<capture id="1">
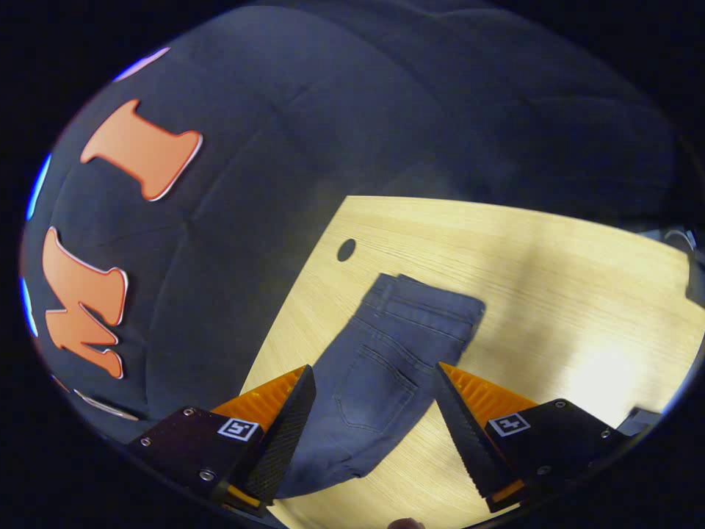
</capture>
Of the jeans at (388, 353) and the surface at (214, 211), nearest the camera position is the jeans at (388, 353).
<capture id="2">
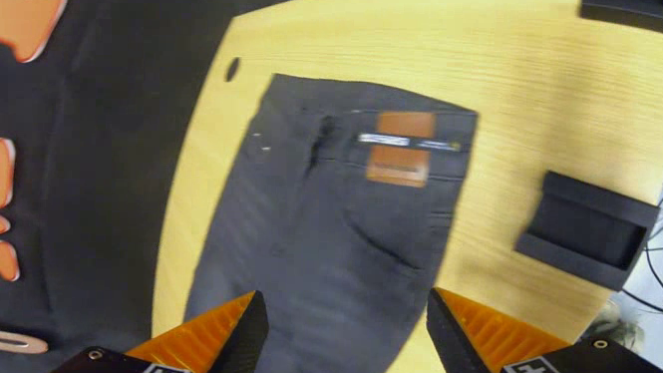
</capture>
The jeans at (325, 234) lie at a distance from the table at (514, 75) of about 212 mm.
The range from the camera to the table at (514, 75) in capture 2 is 184 mm.
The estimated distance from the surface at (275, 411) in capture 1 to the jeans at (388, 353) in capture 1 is 225 mm.
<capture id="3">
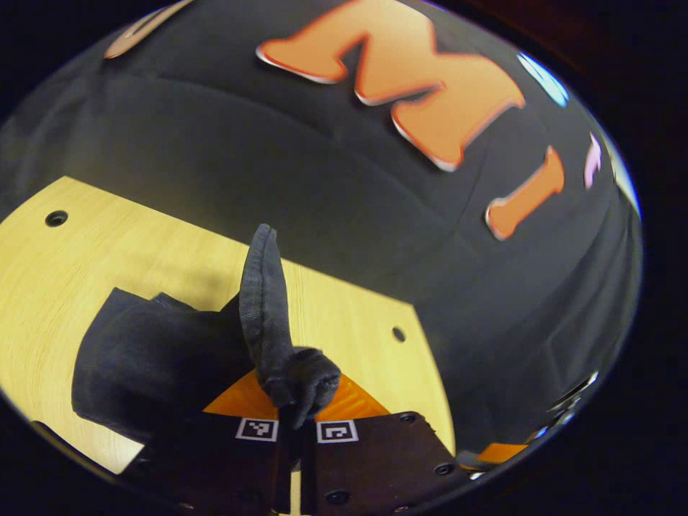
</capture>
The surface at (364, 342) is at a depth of 559 mm.
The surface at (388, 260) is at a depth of 647 mm.
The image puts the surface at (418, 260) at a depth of 649 mm.
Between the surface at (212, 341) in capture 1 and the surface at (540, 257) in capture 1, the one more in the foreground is the surface at (540, 257) in capture 1.
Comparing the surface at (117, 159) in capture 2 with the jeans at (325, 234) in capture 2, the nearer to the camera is the jeans at (325, 234) in capture 2.
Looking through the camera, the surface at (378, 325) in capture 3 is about 649 mm away.
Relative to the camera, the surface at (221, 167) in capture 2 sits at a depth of 484 mm.
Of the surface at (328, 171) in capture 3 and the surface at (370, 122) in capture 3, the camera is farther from the surface at (328, 171) in capture 3.
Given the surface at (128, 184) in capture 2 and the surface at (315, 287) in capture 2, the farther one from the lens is the surface at (128, 184) in capture 2.
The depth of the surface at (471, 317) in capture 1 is 222 mm.
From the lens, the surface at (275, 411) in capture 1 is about 80 mm away.
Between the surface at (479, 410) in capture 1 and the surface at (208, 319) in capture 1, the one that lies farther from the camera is the surface at (208, 319) in capture 1.
